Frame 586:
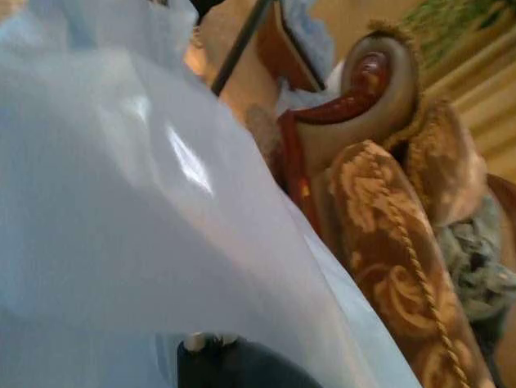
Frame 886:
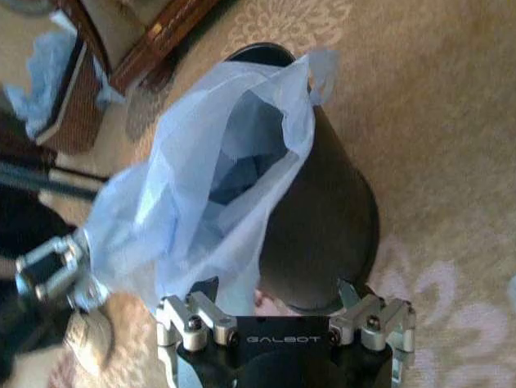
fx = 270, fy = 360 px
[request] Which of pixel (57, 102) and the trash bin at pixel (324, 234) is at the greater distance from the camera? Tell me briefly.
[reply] Probably pixel (57, 102).
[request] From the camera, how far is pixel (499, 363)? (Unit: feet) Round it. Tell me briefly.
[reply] 1 ft.
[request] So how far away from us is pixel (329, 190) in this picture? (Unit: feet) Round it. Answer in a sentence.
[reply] That's 1 ft.
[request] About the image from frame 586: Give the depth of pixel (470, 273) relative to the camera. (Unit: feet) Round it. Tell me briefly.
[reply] Maybe 3 ft.
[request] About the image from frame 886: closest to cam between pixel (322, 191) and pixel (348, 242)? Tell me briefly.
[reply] Pixel (322, 191).
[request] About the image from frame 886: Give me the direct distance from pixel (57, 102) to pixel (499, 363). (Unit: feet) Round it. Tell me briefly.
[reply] Just about 5 ft.
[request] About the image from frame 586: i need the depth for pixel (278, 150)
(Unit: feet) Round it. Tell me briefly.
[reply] 4 ft.
